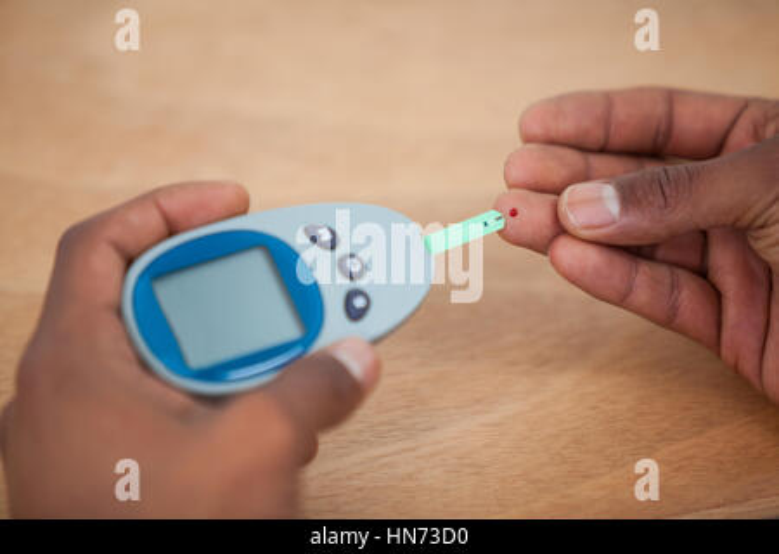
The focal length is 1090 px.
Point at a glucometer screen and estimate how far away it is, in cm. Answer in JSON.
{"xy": [227, 307], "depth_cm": 32.1}
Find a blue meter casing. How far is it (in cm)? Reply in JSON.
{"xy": [270, 289], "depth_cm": 32.6}
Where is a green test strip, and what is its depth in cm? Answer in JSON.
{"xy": [464, 231], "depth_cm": 35.7}
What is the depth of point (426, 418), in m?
0.35
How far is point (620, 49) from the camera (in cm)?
45.6
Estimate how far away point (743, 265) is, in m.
0.37
